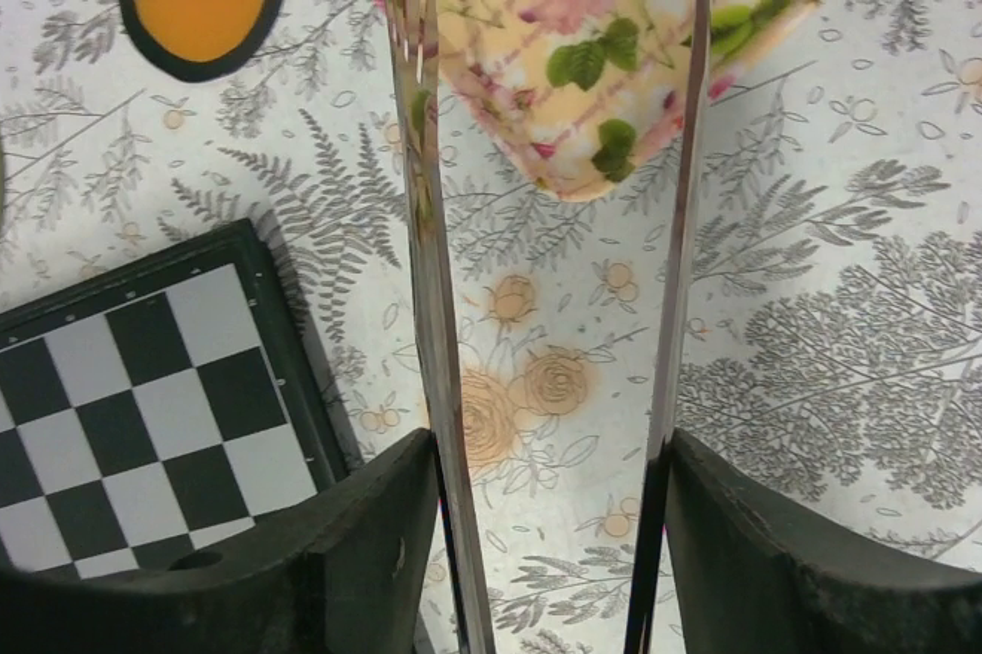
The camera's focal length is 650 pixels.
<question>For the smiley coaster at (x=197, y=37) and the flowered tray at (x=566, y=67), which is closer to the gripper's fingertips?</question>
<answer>The flowered tray</answer>
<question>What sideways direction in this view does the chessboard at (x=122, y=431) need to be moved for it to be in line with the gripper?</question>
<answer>Right</answer>
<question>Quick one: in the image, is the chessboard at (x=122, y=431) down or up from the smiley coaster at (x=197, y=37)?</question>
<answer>Down</answer>
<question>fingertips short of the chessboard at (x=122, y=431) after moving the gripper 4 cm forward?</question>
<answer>Yes</answer>
